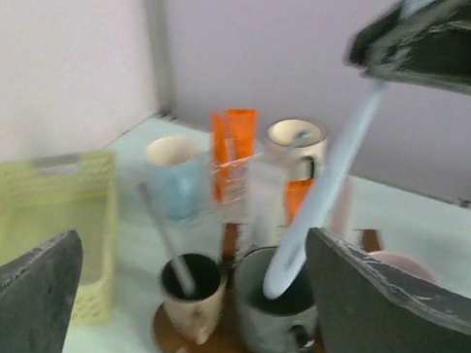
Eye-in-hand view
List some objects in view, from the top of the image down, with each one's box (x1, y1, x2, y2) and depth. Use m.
1. orange packet: [227, 109, 258, 159]; 0.622 m
2. orange packet: [211, 113, 230, 202]; 0.628 m
3. white mug: [267, 118, 328, 181]; 0.630 m
4. light blue cup: [146, 136, 208, 220]; 0.598 m
5. orange packet: [285, 179, 314, 225]; 0.468 m
6. gray stick: [137, 182, 197, 298]; 0.452 m
7. beige mug: [159, 254, 227, 344]; 0.419 m

